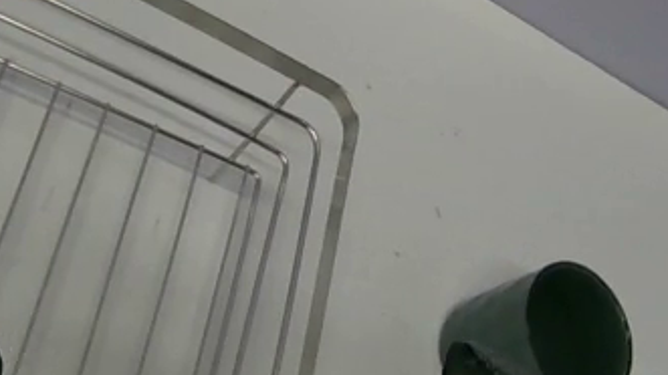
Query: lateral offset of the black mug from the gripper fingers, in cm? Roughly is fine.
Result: right by 21 cm
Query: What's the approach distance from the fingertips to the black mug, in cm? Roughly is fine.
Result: 23 cm
